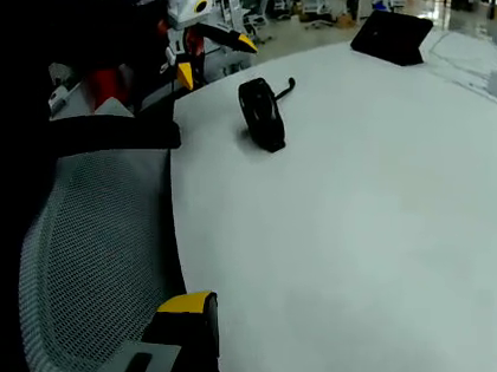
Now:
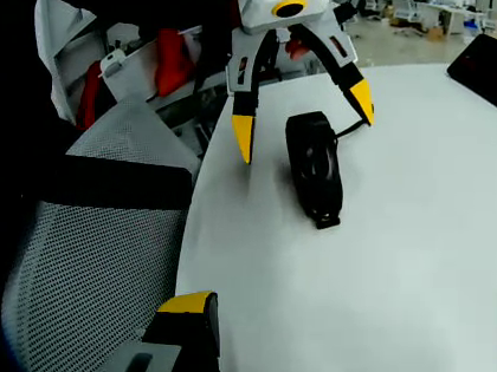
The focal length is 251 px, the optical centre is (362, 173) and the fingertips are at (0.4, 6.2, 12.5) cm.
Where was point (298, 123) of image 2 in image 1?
[247, 86]
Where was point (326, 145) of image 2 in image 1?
[269, 95]
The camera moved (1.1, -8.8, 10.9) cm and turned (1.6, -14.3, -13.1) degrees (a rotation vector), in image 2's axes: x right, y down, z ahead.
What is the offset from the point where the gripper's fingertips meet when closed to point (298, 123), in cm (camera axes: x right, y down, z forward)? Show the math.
Match in image 1: (247, 86)
Lens distortion: too large to triangulate
Depth ≈ 22.7 cm
Right of the camera ≈ -5.9 cm
Down from the camera ≈ -4.7 cm
Offset = (right, down, depth) - fingertips = (-5.9, -4.7, 22.7) - (0.4, 6.2, 12.5) = (-6.3, -10.9, 10.2) cm
Between the fingers? no
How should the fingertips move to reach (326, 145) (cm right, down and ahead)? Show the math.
Match in image 1: (269, 95)
Lens distortion: too large to triangulate
Depth ≈ 22.4 cm
Right of the camera = (x - centre x) × depth / focal length = (326 - 362) × 22.4 / 251 = -3.2 cm
Down from the camera = (y - centre y) × depth / focal length = (145 - 173) × 22.4 / 251 = -2.5 cm
Offset = (right, down, depth) - fingertips = (-3.2, -2.5, 22.4) - (0.4, 6.2, 12.5) = (-3.6, -8.7, 9.9) cm
Between the fingers? no
